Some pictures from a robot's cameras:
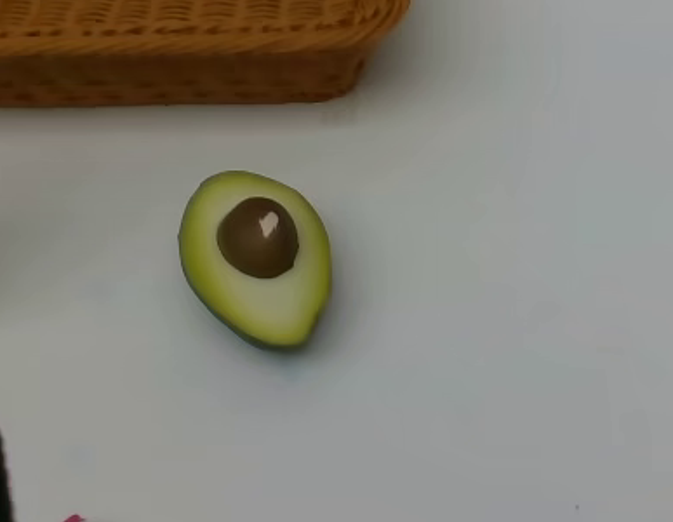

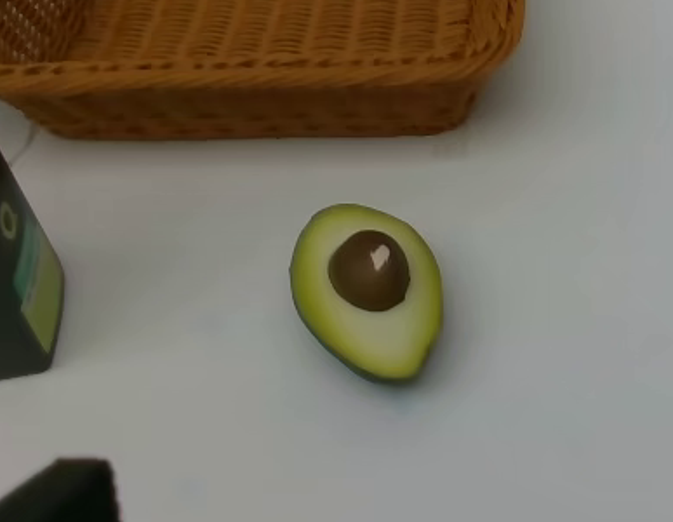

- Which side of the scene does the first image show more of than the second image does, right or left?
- right
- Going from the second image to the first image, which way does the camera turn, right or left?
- right
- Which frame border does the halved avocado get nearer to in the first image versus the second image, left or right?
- left
